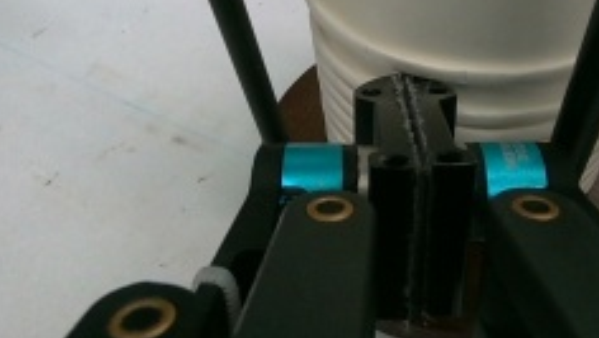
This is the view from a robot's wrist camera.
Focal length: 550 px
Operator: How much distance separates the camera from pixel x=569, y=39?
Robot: Somewhere near 8.6 cm.
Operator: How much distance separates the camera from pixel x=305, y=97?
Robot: Somewhere near 16.7 cm.
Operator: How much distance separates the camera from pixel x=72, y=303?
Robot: Somewhere near 15.1 cm.
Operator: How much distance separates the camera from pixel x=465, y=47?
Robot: Somewhere near 8.4 cm.
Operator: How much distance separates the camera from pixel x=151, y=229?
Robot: Somewhere near 16.1 cm.
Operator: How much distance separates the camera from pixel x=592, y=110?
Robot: Somewhere near 6.7 cm.
